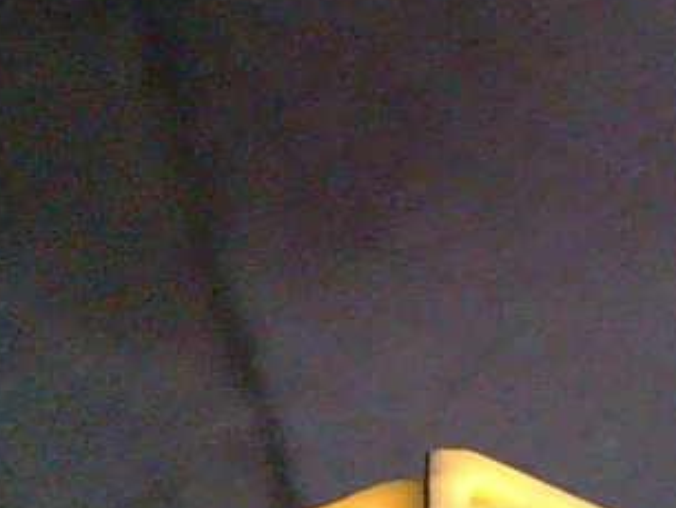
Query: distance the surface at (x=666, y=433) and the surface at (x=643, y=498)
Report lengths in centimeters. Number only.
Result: 1.3
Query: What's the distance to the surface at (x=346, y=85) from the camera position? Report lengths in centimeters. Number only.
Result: 11.2
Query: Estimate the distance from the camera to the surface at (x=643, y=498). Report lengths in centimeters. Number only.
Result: 14.6
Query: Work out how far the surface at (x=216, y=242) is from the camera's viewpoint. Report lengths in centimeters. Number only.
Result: 11.9
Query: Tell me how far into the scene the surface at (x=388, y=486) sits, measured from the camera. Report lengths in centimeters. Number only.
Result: 8.7
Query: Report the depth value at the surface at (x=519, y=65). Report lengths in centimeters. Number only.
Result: 11.4
